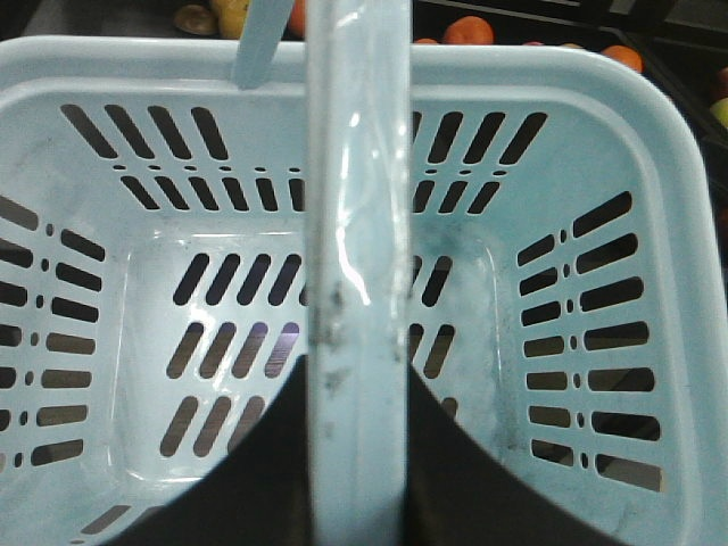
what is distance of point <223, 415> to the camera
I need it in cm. It's roughly 30.9 centimetres from the lens.
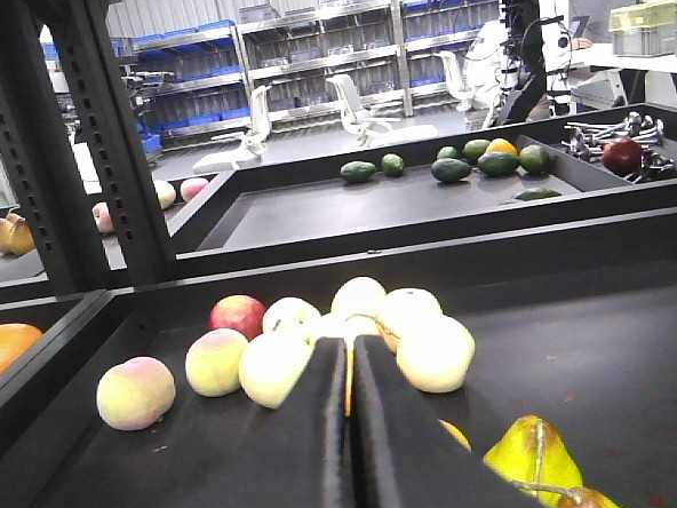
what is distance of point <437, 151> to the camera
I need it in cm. It's roughly 158.5 centimetres from the lens.
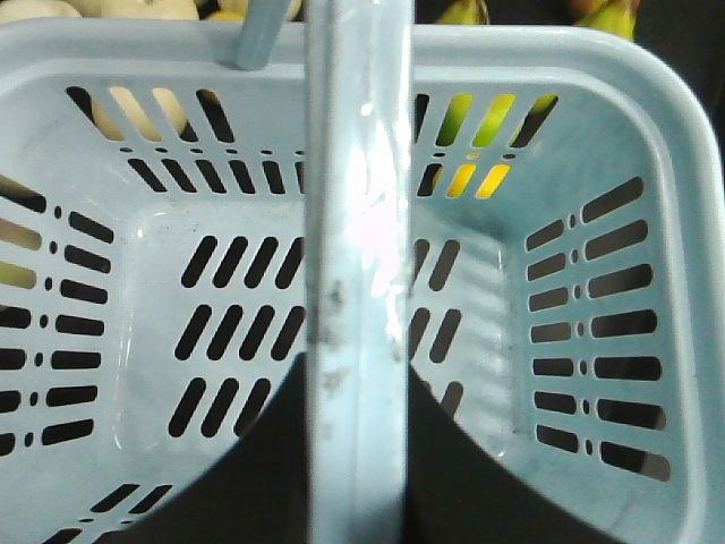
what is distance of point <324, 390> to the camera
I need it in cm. It's roughly 7.6 centimetres from the lens.
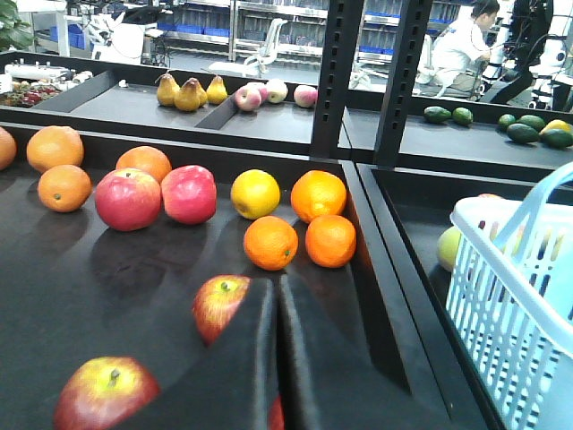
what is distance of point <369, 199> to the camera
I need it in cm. It's roughly 72.4 centimetres from the lens.
